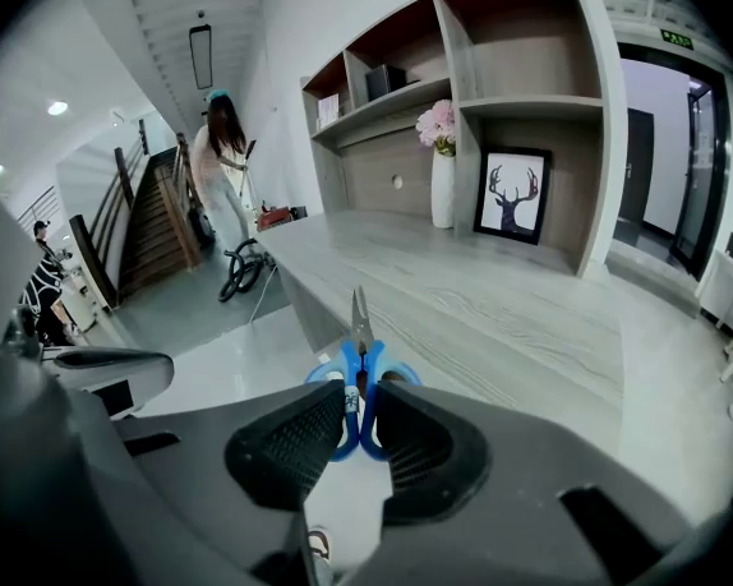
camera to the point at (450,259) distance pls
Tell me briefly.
About 12.6 in from the camera.
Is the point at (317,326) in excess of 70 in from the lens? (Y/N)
N
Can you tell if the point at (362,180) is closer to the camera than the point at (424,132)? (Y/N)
N
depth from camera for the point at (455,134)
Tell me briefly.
I'd say 12.3 in.
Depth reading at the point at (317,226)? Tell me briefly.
Around 24.9 in.
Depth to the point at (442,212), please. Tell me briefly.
The camera is 17.6 in from the point at (442,212).
